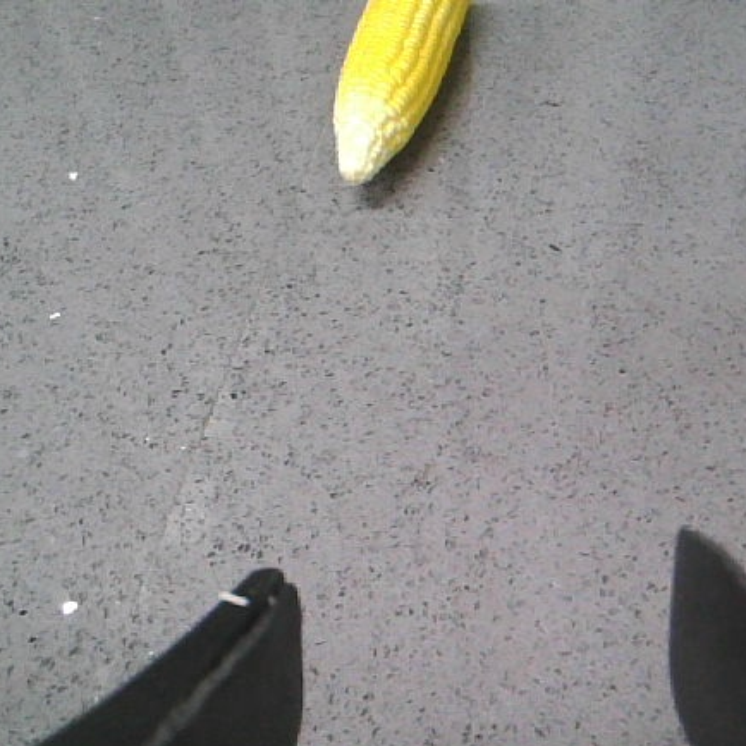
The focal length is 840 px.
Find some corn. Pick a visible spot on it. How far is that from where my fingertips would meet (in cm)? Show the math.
Where the fingertips would meet: at (496, 624), depth ≈ 11.7 cm
Corn: at (396, 78), depth ≈ 38.8 cm
Ahead = object depth - fingertip depth = 38.8 - 11.7 = 27.1 cm
Right of the fingertips ≈ -3.9 cm
Down from the fingertips ≈ -17.5 cm
Distance = √(ahead² + right² + down²) = √(27.1² + (-3.9)² + (-17.5)²) = 32.5 cm
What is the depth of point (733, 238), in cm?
37.8
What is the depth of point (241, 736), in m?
0.091
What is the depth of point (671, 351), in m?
0.337
